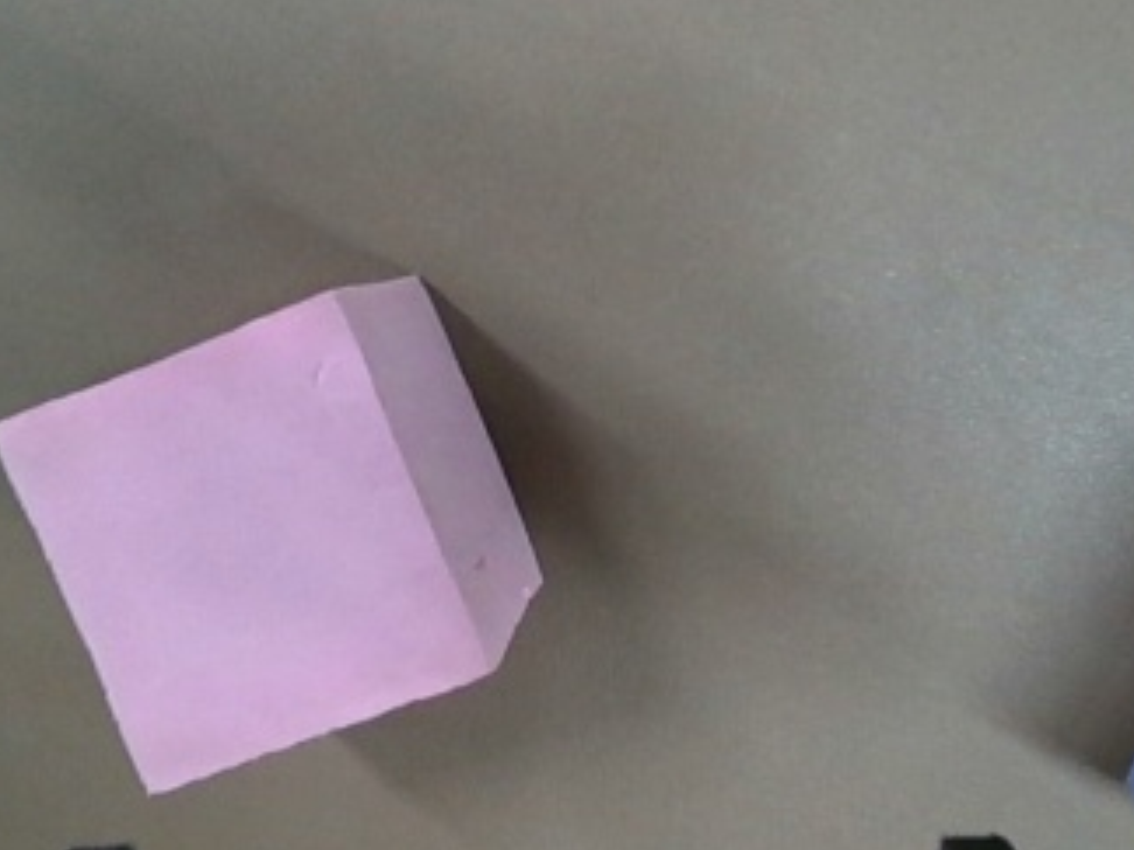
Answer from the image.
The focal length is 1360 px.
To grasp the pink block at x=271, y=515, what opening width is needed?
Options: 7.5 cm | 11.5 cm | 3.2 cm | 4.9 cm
7.5 cm
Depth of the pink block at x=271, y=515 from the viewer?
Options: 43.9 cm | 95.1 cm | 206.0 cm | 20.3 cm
20.3 cm
